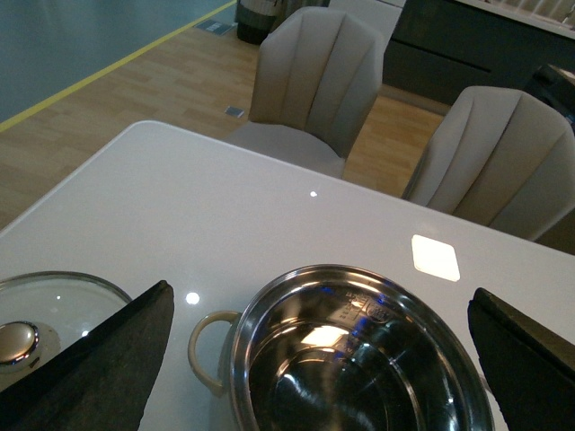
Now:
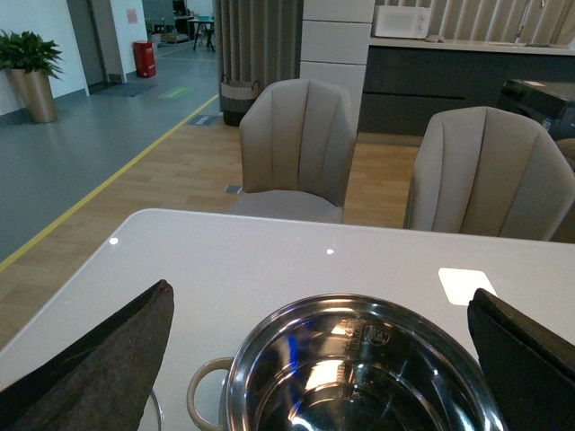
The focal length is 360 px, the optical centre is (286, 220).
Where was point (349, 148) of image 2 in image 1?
[368, 100]
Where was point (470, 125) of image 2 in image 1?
[500, 107]
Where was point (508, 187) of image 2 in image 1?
[515, 179]
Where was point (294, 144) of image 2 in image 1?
[312, 81]
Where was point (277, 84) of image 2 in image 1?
[310, 9]
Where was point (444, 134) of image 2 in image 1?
[471, 110]
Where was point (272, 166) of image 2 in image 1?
[284, 99]
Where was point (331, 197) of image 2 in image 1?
[336, 147]
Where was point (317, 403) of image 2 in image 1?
[307, 362]
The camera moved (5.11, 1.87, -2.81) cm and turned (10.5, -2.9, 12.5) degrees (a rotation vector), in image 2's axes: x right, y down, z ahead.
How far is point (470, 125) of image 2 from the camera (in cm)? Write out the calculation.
In image 1: (500, 107)
Lens distortion: small
With the camera's turn undone = (500, 107) rotated by (-10.5, 2.9, -12.5) degrees = (491, 130)
Parallax in x = 491 - 470 = 21 px
Pixels from centre = 491 - 286 = 205 px
Depth = (focal length * move right - pixels from centre * move ahead) / parallax = (360 * 5.11 - 205 * (-2.81)) / 21 = (1839.6 - (-576.05)) / 21 = 2415.65 / 21 = 115.0 cm
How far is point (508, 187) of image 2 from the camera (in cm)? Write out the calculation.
In image 1: (515, 179)
Lens distortion: small
With the camera's turn undone = (515, 179) rotated by (-10.5, 2.9, -12.5) degrees = (530, 193)
Parallax in x = 530 - 508 = 22 px
Pixels from centre = 530 - 286 = 244 px
Depth = (focal length * move right - pixels from centre * move ahead) / parallax = (360 * 5.11 - 244 * (-2.81)) / 22 = (1839.6 - (-685.64)) / 22 = 2525.24 / 22 = 114.8 cm
